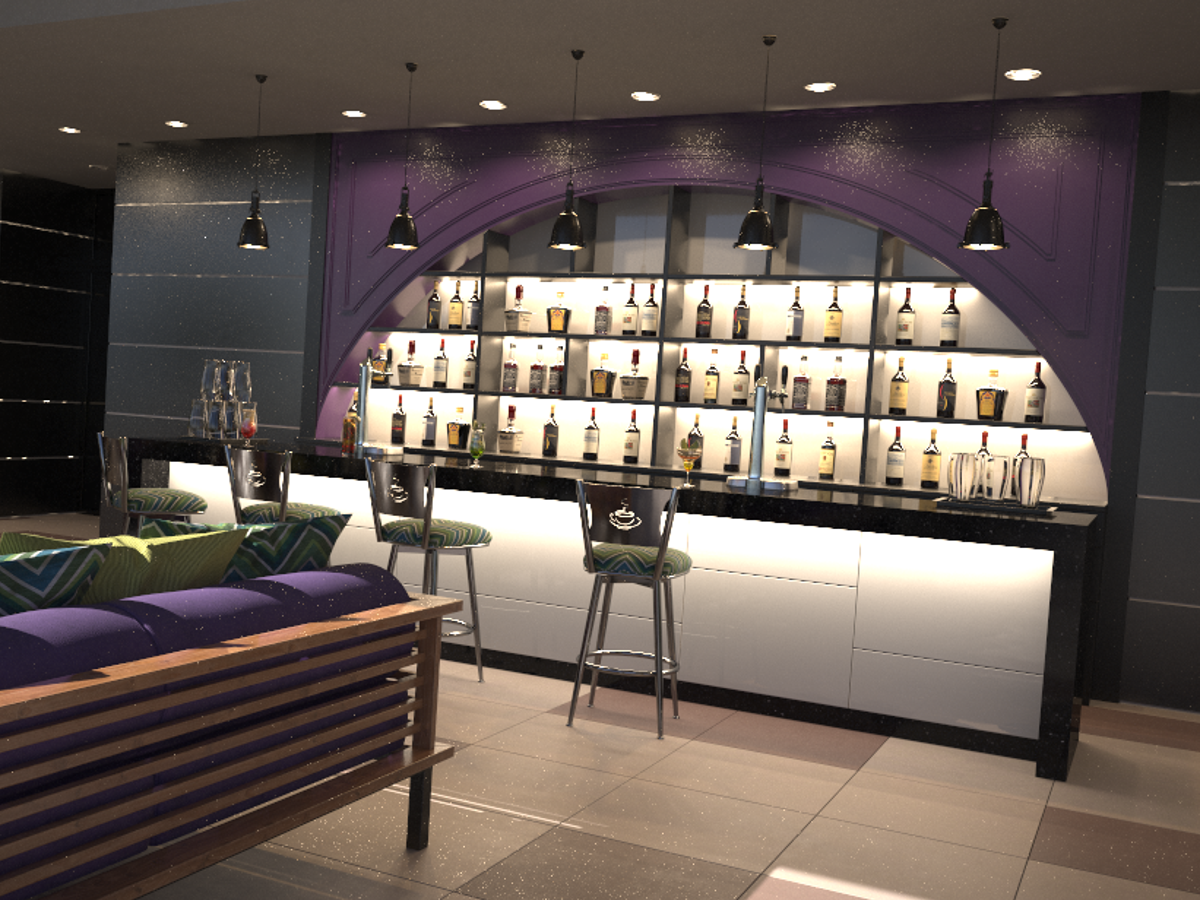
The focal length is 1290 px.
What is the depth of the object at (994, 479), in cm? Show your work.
Edge pixels: (994, 455), (994, 502)
Real size ~ 18.3 cm
Apparent size = 502 - 455 = 47 px
Depth = focal length * real size / apparent size = 1290 * 18.3 / 47 = 502.3 cm
